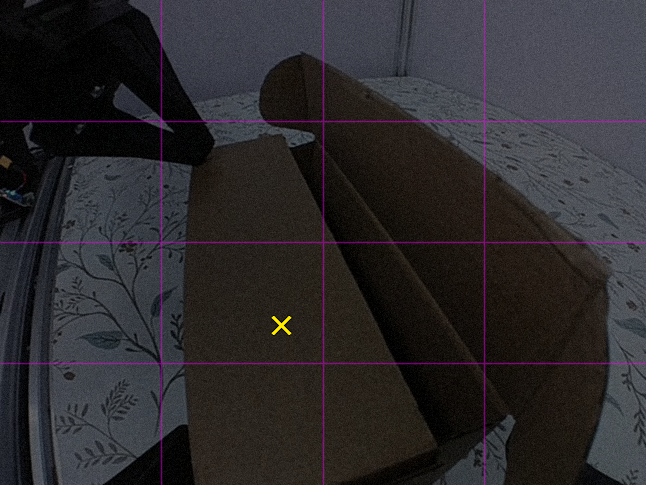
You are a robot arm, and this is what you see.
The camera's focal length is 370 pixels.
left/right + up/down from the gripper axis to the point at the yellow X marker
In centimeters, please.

left by 1.8 and up by 3.3

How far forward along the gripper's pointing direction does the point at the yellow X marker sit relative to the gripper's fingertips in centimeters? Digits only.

1.3

